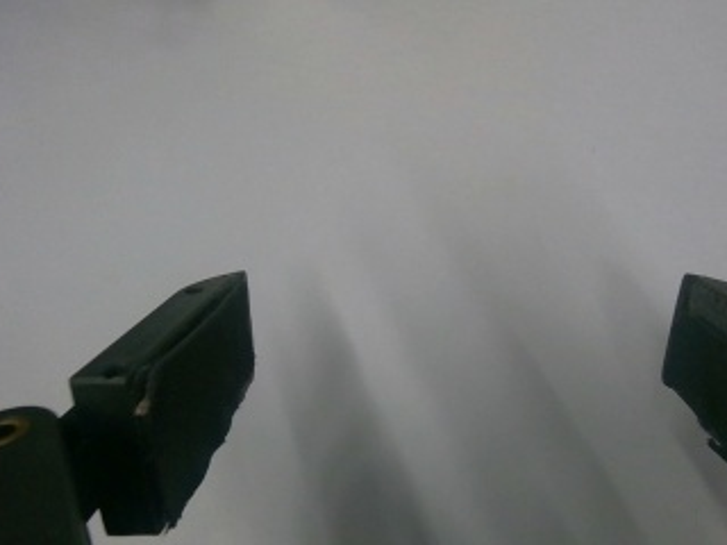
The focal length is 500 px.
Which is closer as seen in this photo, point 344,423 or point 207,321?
point 207,321

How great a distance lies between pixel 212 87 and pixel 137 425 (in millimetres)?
164

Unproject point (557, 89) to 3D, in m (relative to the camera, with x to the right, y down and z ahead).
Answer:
(0.072, -0.068, 0.177)

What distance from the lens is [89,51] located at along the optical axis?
0.215 meters

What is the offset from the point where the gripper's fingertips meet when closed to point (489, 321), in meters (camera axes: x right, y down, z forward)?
(0.017, 0.008, 0.027)

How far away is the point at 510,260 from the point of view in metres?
0.147

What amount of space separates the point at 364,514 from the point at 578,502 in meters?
0.051

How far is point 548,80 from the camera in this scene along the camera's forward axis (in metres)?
0.180

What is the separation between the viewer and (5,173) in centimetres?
18.6

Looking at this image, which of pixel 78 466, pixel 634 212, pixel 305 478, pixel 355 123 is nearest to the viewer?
pixel 78 466

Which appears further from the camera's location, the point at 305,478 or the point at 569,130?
the point at 569,130

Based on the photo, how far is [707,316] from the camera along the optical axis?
3.06 inches

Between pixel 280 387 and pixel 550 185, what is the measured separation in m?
0.105

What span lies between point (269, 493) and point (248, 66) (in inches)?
6.23

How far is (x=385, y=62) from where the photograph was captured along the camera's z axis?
0.194 m

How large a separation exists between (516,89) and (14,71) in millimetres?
202

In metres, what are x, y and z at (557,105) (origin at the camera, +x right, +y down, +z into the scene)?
(0.071, -0.061, 0.174)

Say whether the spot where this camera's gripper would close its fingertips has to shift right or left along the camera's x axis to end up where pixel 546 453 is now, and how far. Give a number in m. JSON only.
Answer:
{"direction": "right", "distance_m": 0.027}

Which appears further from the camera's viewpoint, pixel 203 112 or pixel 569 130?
pixel 203 112

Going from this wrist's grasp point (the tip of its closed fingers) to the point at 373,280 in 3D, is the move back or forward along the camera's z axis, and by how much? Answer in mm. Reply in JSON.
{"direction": "forward", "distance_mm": 38}

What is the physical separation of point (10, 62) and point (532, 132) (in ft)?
0.702

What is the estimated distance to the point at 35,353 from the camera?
0.491 ft

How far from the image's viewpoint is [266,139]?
0.592 feet

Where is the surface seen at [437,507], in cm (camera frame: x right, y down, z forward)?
(1.8, 5.7, 11.8)

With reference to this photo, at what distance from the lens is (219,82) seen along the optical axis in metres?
0.198

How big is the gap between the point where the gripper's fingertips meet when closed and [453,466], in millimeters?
44

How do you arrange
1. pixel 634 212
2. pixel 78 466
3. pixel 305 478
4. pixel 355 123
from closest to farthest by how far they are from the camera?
pixel 78 466
pixel 305 478
pixel 634 212
pixel 355 123
